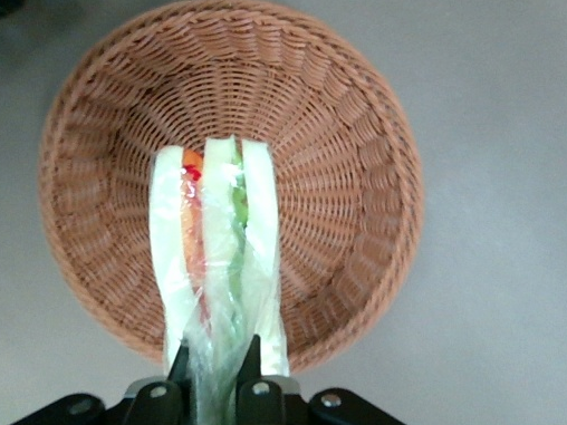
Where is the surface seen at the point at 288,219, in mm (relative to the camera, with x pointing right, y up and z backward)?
(4, -5, -359)

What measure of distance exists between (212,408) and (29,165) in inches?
13.20

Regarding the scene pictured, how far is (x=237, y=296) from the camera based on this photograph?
170 millimetres

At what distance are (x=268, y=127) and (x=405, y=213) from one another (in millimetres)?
126

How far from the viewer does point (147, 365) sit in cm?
42.3

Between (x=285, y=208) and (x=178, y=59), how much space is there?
143 mm

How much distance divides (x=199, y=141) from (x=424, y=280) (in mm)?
226

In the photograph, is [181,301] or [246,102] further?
[246,102]

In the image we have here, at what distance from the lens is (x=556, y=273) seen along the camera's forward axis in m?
0.367

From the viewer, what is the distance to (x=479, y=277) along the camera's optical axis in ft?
1.226

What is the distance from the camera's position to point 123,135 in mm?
358

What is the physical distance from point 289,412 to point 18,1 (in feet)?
1.283

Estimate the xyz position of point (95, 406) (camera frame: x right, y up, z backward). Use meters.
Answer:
(-0.047, -0.048, -0.107)

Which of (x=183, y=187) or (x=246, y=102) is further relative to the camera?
(x=246, y=102)

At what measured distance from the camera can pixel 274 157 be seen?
347 millimetres

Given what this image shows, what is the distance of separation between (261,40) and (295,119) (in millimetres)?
65

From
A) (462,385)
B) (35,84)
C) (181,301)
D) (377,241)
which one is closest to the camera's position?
(181,301)

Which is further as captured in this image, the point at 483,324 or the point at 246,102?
the point at 483,324

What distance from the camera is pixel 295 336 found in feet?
1.167

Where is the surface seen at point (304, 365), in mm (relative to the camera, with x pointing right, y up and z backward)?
(16, -120, -341)

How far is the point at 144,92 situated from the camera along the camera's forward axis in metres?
0.345

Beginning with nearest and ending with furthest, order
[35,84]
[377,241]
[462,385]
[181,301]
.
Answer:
[181,301]
[377,241]
[35,84]
[462,385]

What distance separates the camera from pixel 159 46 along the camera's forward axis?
12.23 inches
